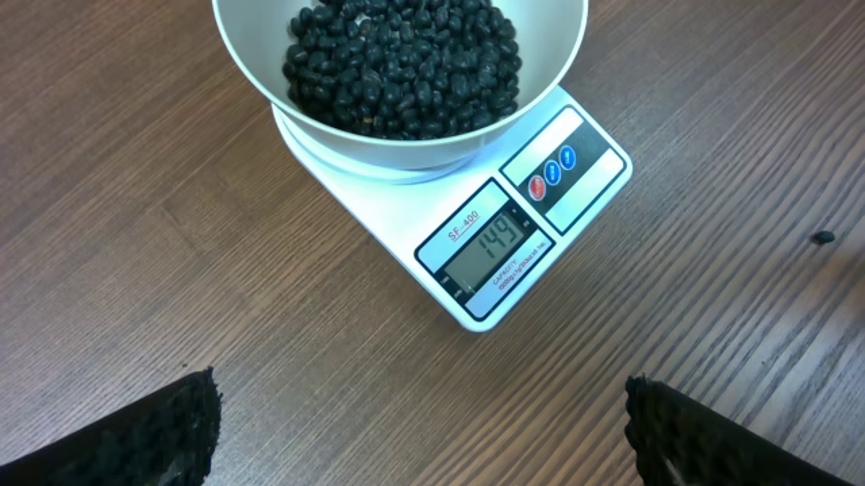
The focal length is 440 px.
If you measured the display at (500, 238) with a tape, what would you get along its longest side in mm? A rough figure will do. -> approx. 50 millimeters
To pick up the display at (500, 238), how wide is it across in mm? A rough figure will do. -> approx. 21 millimeters
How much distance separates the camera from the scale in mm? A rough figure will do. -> approx. 256 millimeters
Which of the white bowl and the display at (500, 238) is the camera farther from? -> the display
